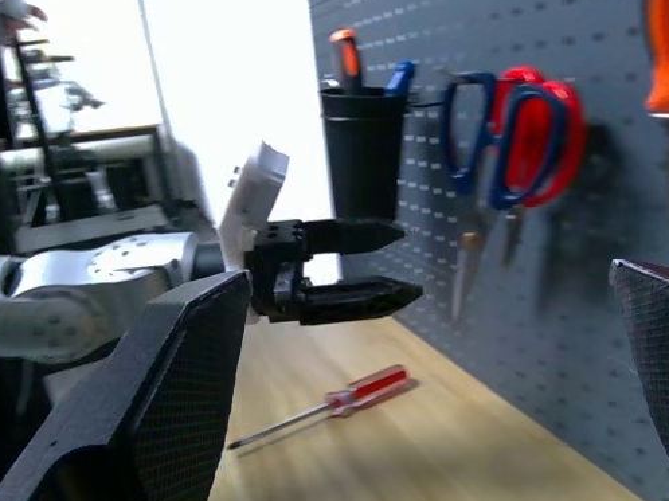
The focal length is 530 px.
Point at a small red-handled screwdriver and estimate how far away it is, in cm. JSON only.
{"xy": [390, 382], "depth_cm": 53.1}
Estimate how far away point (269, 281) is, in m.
0.344
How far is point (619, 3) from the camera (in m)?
0.288
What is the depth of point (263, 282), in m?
0.343
